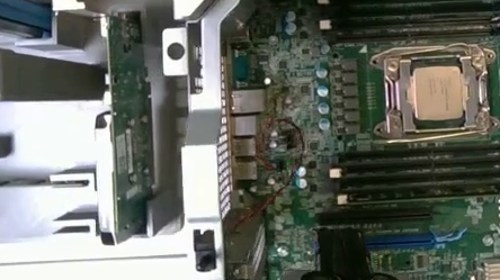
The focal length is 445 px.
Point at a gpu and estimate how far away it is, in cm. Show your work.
Pixel: (128, 127)
Edges: (127, 12), (134, 234)
Apparent size = sqrt((134 - 127)**2 + (234 - 12)**2) = 222 px
True size ~ 16.4 cm
Distance from the camera = focal length * true size / apparent size = 445 * 16.4 / 222 = 32.9 cm
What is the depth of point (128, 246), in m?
0.373
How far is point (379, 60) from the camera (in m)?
0.361
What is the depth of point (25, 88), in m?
0.262
